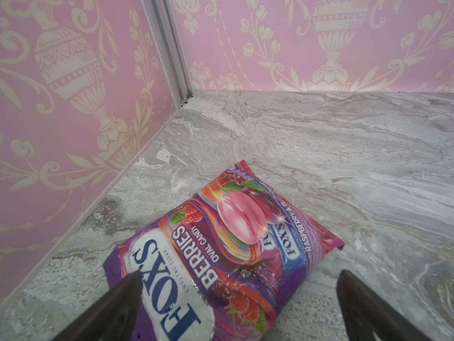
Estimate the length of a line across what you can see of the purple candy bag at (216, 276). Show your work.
Real size ≈ 12.0 cm
Edges: (154, 221), (272, 326)
Size in the image = √((272 − 154)² + (326 − 221)²) = 158 px
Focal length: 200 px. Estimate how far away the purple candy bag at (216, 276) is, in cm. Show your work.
Distance from the camera = focal length × real size / size in the image = 200 × 12.0 / 158 = 15.2 cm
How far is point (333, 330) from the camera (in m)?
0.135
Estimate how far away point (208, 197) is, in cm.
18.5
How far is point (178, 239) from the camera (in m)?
0.160
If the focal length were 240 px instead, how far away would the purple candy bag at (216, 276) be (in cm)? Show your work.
Distance from the camera = focal length × real size / size in the image = 240 × 12.0 / 158 = 18.2 cm
